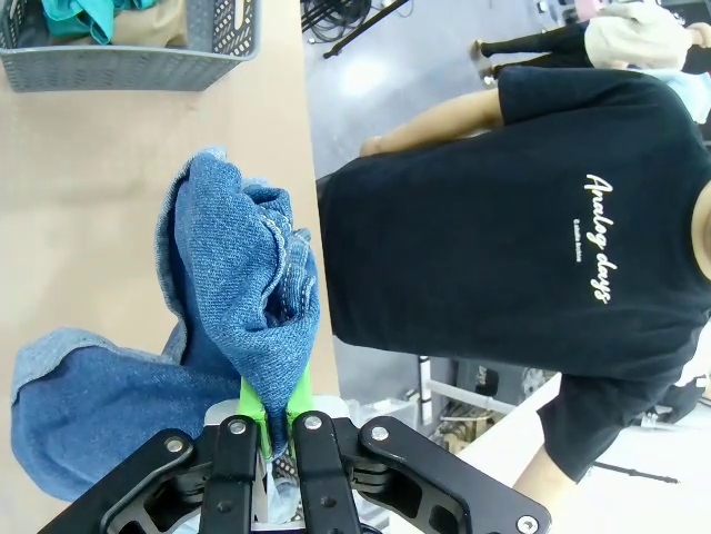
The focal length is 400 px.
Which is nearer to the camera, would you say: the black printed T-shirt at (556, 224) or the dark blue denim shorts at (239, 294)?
The nearer one is the dark blue denim shorts.
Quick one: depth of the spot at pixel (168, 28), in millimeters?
347 millimeters or so.
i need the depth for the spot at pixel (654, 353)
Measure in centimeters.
It's roughly 38.5 centimeters from the lens.
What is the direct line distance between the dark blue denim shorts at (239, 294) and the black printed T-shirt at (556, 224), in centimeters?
Approximately 41.4 centimeters.
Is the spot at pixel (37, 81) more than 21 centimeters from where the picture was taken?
Yep.
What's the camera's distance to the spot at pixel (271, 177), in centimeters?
About 54.5 centimeters.
